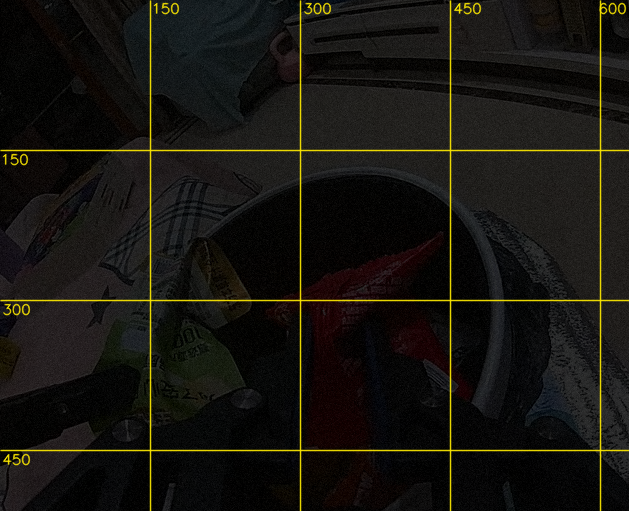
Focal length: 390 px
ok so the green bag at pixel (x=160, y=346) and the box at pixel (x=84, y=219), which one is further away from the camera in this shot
box
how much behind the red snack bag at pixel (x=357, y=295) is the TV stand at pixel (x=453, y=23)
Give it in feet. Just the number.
3
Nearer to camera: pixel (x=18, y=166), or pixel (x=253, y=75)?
pixel (x=253, y=75)
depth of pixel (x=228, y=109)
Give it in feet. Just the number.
6
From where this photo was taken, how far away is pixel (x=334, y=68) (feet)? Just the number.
6
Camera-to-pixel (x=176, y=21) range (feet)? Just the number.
6
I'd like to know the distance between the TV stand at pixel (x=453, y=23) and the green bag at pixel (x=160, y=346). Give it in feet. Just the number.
4
